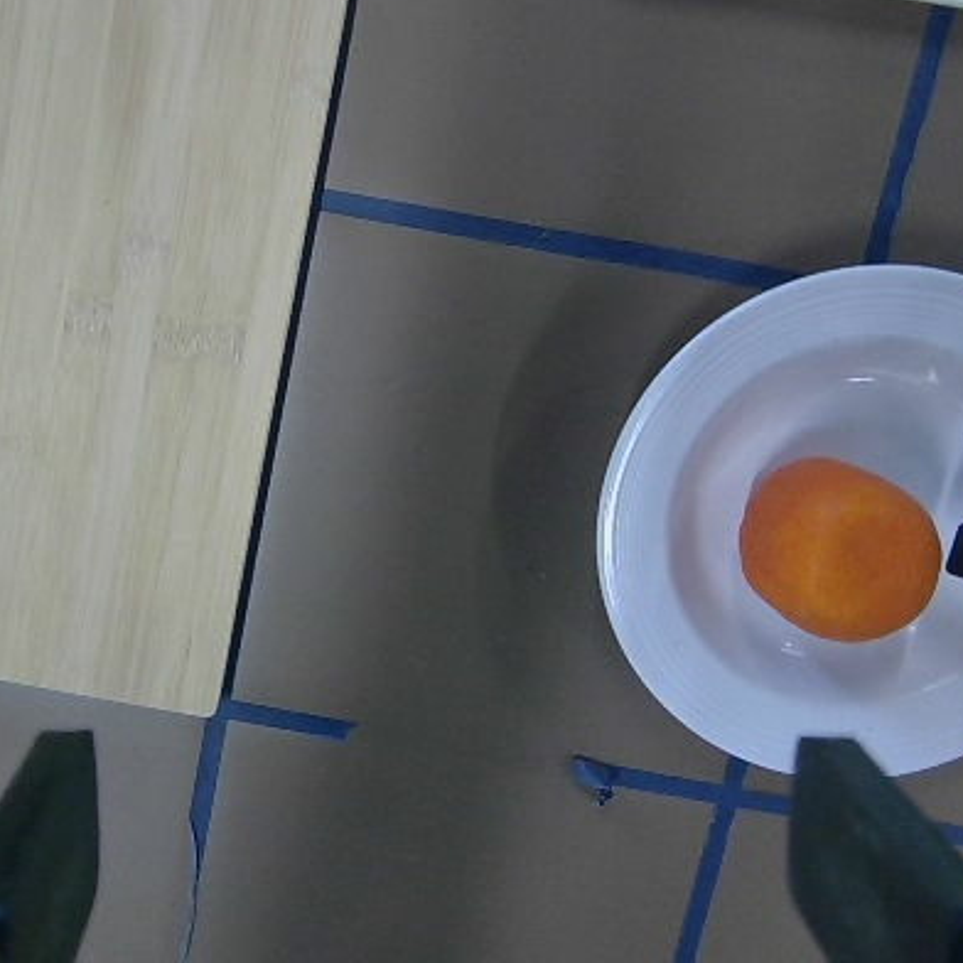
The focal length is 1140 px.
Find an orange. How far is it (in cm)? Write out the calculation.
Pixel: (838, 546)
Endpoints: (801, 627), (876, 478)
Size in the image = √((876 - 801)² + (627 - 478)²) = 167 px
Real size ≈ 6.7 cm
Depth = focal length × real size / size in the image = 1140 × 6.7 / 167 = 45.7 cm
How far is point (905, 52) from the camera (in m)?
0.469
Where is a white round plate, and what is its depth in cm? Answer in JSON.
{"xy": [922, 374], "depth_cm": 47.9}
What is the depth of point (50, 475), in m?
0.502
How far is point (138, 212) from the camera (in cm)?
48.2
